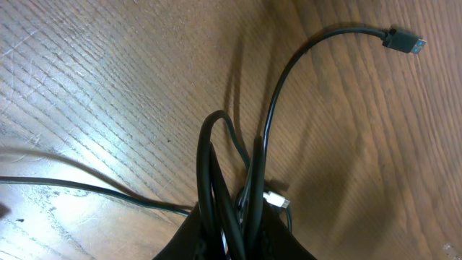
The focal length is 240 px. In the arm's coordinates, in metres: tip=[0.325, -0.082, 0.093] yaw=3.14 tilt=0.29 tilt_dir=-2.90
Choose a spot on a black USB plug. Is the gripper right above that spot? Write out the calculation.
Black USB plug: pixel (401, 40)
Where the gripper would land: (195, 125)
Gap right in the image ≈ 0.183 m
Gap up in the image ≈ 0.065 m
Image right, in the arm's axes = (cos(yaw), sin(yaw)) = (cos(3.14), sin(3.14)) = (-1.000, 0.002)
Image up, in the arm's axes = (-sin(yaw), cos(yaw)) = (-0.002, -1.000)
Move = gap right · image right + gap up · image up = 0.183 · (-1.000, 0.002) + 0.065 · (-0.002, -1.000) = (-0.183, -0.065) m
Target = tip + move = (0.325, -0.082) + (-0.183, -0.065) = (0.142, -0.147) m
Length of the move = √((-0.183)² + (-0.065)²) = 0.194 m
Lined up (within 0.02 m)? 0.194 ≥ 0.02, so no
